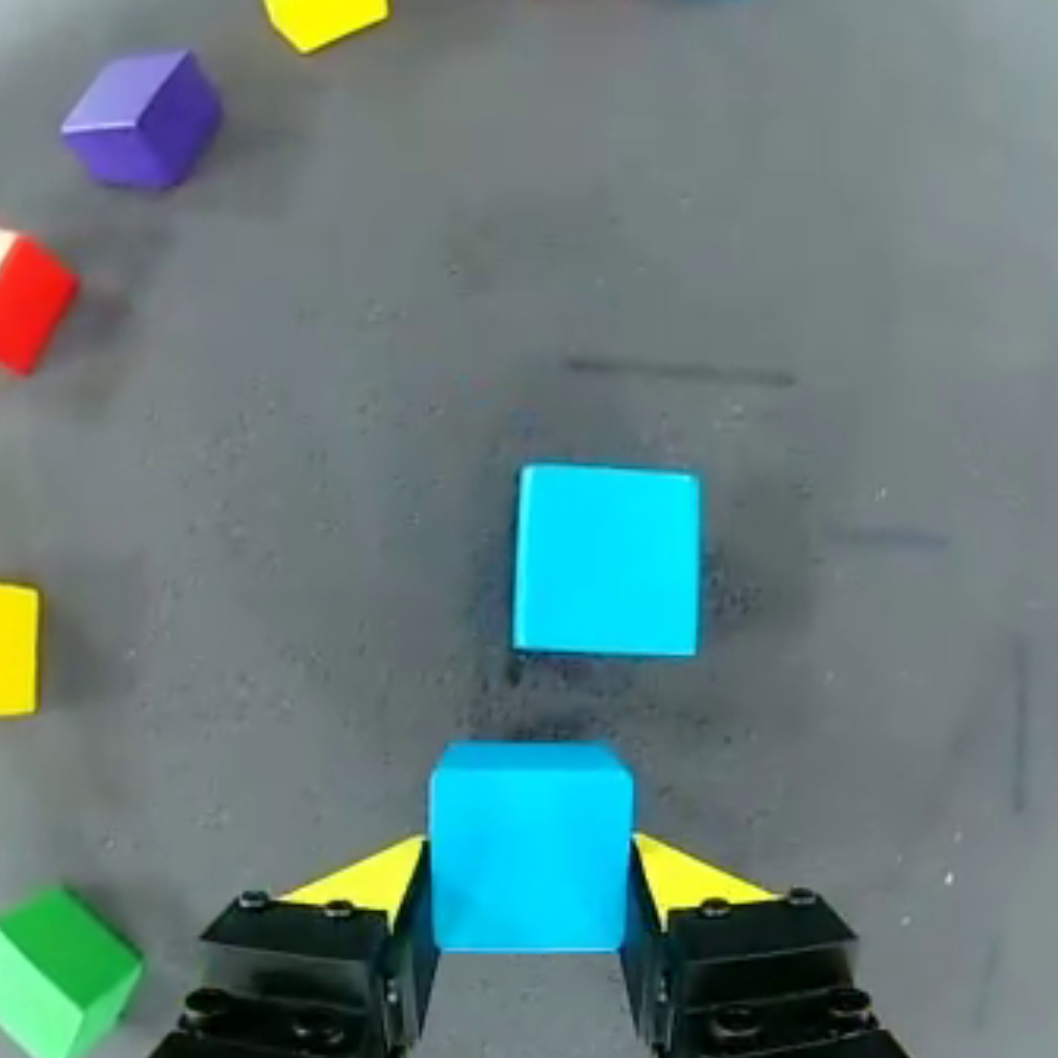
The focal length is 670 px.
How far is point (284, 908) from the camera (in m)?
0.071
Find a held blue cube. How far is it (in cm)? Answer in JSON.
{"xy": [527, 845], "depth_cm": 9.1}
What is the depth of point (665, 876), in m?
0.083
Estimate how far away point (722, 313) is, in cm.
14.2
